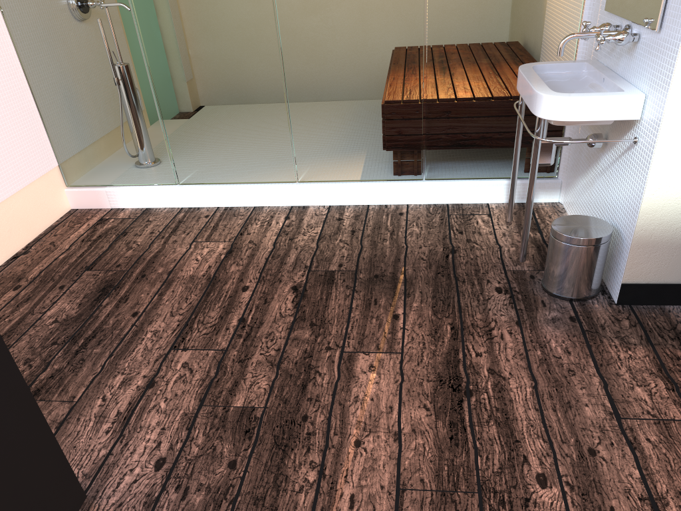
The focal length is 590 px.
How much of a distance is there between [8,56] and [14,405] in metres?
2.33

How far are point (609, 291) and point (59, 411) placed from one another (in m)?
2.06

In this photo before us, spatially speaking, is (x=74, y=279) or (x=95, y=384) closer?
(x=95, y=384)

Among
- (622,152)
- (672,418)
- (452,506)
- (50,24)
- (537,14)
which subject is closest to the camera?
(452,506)

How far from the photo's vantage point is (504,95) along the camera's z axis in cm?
286

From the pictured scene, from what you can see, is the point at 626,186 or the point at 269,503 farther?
the point at 626,186

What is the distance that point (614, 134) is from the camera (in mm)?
2275

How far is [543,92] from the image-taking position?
6.77 ft

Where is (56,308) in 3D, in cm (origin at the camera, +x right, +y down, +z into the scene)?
(-119, 12, 248)

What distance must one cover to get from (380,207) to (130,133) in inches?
55.3

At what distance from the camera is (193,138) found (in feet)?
10.3

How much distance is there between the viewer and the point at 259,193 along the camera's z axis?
326cm

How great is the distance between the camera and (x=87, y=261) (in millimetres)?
2842

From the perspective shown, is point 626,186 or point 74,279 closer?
point 626,186

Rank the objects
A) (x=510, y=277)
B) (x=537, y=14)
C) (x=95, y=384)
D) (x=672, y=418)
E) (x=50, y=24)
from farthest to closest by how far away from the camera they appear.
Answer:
(x=50, y=24)
(x=537, y=14)
(x=510, y=277)
(x=95, y=384)
(x=672, y=418)

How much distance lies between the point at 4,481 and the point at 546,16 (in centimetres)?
270

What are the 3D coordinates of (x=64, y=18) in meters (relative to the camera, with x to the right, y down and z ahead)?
(-1.35, -1.28, 2.88)

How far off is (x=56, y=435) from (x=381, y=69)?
6.94ft

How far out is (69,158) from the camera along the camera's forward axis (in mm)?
3297

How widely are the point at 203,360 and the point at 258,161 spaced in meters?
1.42

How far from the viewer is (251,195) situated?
3.28 meters

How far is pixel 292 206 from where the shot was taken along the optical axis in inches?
129

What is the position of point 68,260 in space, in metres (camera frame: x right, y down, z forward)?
(-1.32, -0.09, 2.86)
